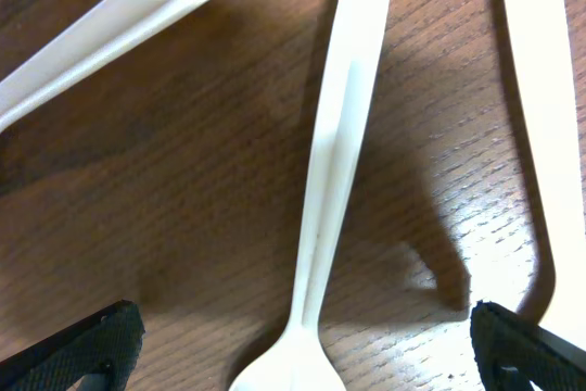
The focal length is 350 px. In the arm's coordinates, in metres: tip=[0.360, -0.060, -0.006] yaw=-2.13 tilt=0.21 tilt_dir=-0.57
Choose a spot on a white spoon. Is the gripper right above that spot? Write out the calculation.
White spoon: at (327, 207)
Spot straight below the gripper: (298, 314)
Offset right in the picture: about 0.007 m
Offset up in the picture: about 0.032 m
Picture right, in the arm's axes = (cos(yaw), sin(yaw)) = (cos(-2.13), sin(-2.13)) = (-0.531, -0.848)
Picture up, in the arm's axes = (-sin(yaw), cos(yaw)) = (0.848, -0.531)
Move = offset right * picture right + offset up * picture up = 0.007 * (-0.531, -0.848) + 0.032 * (0.848, -0.531) = (0.023, -0.023) m
New position = tip + move = (0.360, -0.060) + (0.023, -0.023) = (0.383, -0.083) m
Distance to move = sqrt(0.023^2 + (-0.023)^2) = 0.033 m
Lined up (within 0.02 m)? 0.033 >= 0.02, so no
